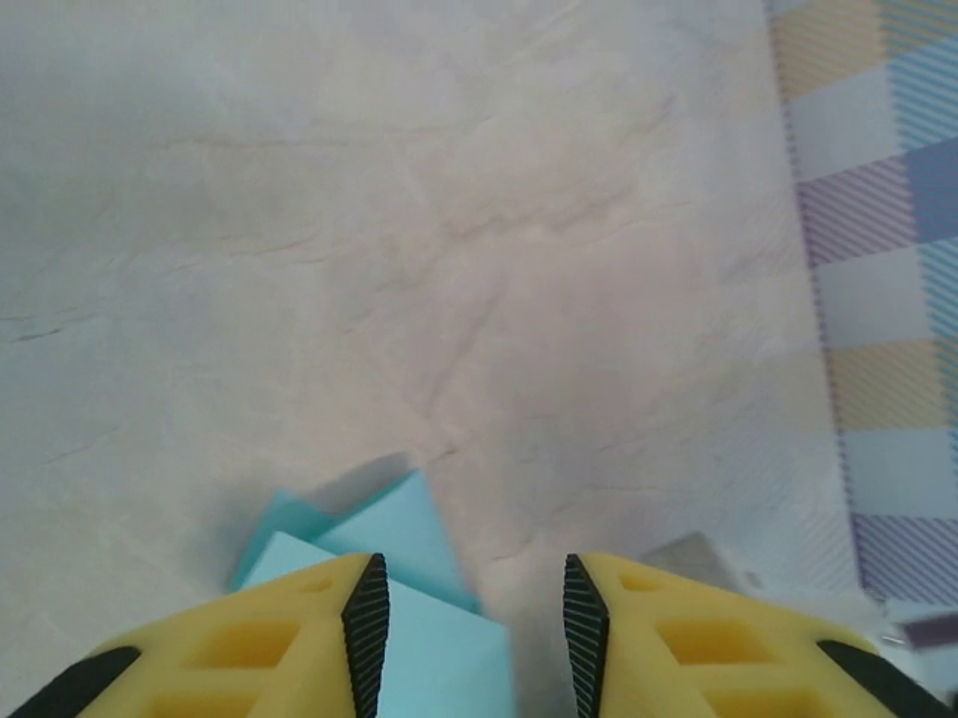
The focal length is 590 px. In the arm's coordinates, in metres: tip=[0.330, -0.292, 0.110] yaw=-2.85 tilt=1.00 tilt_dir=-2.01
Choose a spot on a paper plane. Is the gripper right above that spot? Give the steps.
Paper plane: at (380, 533)
Spot straight below the gripper: (230, 548)
Gap right in the picture: about 0.047 m
Gap up in the picture: about 0.001 m
Picture right, in the arm's axes = (cos(yaw), sin(yaw)) = (cos(-2.85), sin(-2.85)) = (-0.958, -0.287)
Picture up, in the arm's axes = (-sin(yaw), cos(yaw)) = (0.287, -0.958)
Move = gap right * picture right + gap up * picture up = 0.047 * (-0.958, -0.287) + 0.001 * (0.287, -0.958) = (-0.045, -0.014) m
New position = tip + move = (0.330, -0.292) + (-0.045, -0.014) = (0.285, -0.306) m
Length of the move = sqrt((-0.045)^2 + (-0.014)^2) = 0.047 m
Lined up (within 0.02 m)? 0.047 >= 0.02, so no
